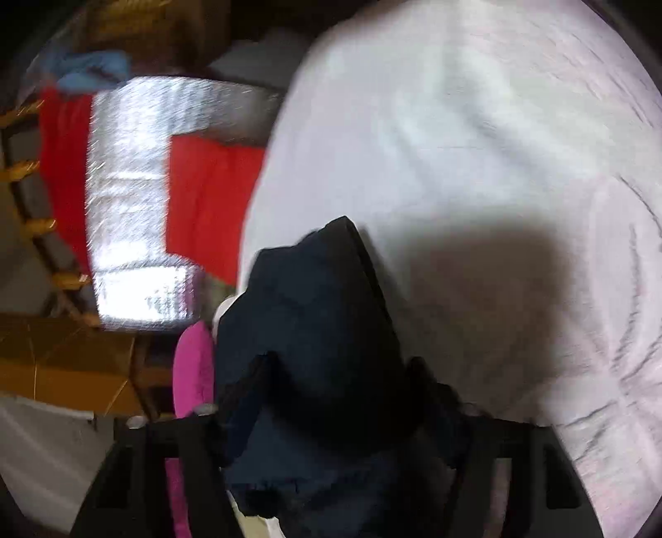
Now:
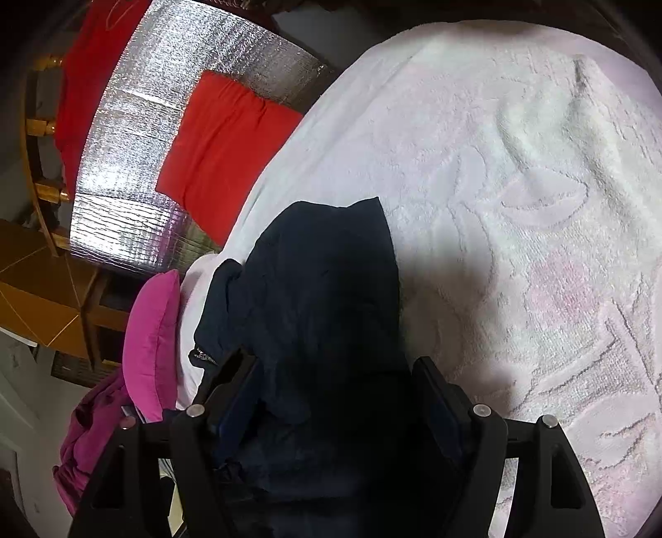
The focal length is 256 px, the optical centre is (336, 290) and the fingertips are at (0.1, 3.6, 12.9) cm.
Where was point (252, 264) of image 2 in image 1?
[253, 300]
